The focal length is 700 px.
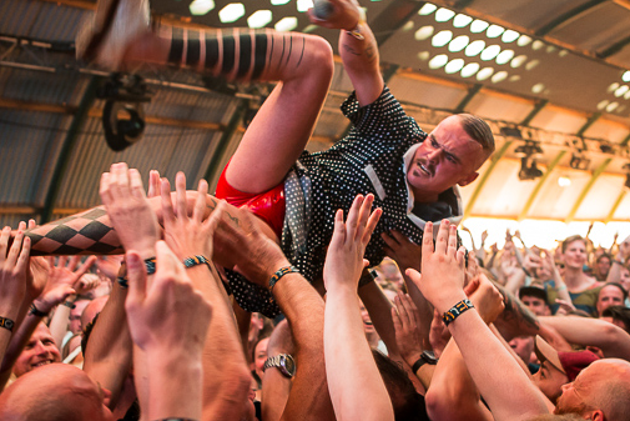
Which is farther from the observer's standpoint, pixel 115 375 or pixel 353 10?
pixel 353 10

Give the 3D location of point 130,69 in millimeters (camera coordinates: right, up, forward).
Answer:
(-602, 460, 2245)

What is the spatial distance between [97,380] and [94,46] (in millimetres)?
999

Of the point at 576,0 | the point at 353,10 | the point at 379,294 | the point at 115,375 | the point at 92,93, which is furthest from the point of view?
the point at 576,0

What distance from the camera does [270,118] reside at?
238 cm

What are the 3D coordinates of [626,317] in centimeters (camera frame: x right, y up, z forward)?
(144, -49, 332)

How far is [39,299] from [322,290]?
110cm

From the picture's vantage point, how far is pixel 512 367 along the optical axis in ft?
5.62

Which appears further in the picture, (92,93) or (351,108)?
(92,93)

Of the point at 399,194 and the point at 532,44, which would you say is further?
the point at 532,44

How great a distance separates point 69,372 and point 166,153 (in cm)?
988

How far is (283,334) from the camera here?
249 cm

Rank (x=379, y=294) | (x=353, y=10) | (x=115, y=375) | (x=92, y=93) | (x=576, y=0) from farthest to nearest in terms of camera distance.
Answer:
(x=576, y=0) > (x=92, y=93) > (x=379, y=294) > (x=353, y=10) > (x=115, y=375)

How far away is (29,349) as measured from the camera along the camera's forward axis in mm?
2468

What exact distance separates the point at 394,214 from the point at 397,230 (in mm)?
83

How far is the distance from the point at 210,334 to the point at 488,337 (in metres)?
0.68

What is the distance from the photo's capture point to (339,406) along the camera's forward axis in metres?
1.48

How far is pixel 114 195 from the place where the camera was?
158 cm

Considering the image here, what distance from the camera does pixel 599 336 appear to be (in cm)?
272

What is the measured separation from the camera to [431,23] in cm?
1100

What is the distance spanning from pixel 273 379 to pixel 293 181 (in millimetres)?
761

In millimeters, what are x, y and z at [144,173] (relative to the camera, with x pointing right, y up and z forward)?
(-2636, 576, 10677)

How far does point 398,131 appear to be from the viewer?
8.87 feet
